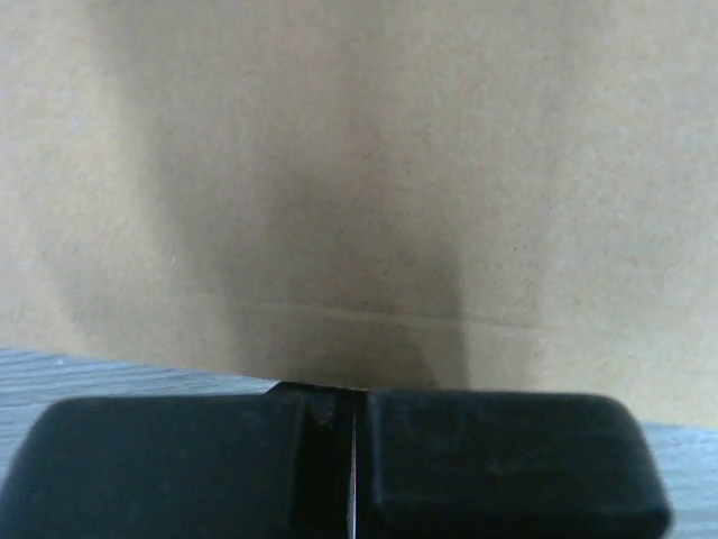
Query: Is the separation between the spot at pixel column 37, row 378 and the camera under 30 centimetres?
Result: Yes
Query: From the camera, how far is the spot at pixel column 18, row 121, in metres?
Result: That's 0.118 metres.
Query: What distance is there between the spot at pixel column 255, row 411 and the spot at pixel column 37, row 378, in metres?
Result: Around 0.177 metres, point to point.
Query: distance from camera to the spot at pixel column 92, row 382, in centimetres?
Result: About 16.6 centimetres from the camera.
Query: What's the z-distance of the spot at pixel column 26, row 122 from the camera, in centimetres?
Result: 11.8 centimetres from the camera.
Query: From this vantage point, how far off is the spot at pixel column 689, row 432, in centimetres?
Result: Estimated at 17.0 centimetres.
